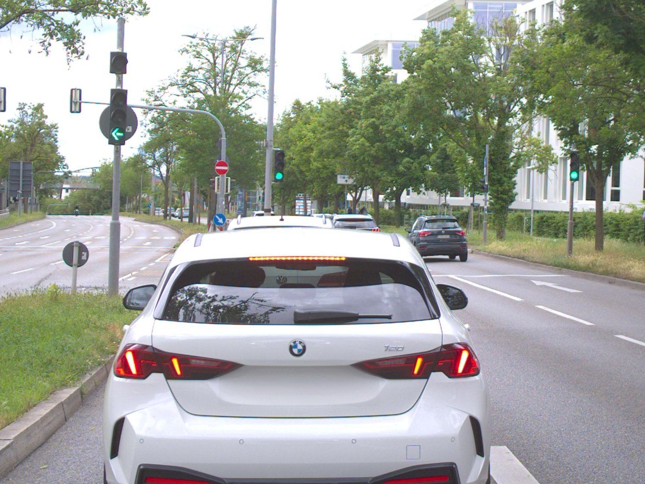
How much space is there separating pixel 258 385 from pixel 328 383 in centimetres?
31

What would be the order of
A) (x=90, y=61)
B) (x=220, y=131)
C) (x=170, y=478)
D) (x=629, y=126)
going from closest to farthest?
(x=170, y=478) → (x=90, y=61) → (x=629, y=126) → (x=220, y=131)

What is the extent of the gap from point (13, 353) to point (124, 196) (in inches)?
358

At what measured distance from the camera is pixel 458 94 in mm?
62660

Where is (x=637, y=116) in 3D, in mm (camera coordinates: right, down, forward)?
(8140, -3202, 37246)

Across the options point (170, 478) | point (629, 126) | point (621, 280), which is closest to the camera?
point (170, 478)

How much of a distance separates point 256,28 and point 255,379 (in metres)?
74.8

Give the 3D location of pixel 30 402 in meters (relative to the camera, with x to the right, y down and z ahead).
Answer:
(-2.03, 1.11, 10.04)

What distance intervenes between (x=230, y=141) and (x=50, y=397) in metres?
54.5

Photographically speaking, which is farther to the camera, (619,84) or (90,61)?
(619,84)

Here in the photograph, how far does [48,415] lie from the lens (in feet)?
33.3

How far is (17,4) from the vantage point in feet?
51.6

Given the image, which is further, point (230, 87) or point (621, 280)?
point (230, 87)

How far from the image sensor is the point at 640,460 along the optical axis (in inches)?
368

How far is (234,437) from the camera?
6.15 metres

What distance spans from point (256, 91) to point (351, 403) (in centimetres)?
6967

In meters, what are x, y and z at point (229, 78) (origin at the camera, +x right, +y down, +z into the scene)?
(-4.86, -8.48, 75.45)

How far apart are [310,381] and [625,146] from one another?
39.6 metres

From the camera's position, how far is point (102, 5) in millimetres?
15269

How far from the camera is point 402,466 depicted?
6150mm

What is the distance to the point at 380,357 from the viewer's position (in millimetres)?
6182

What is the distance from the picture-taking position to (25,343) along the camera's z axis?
14.0m
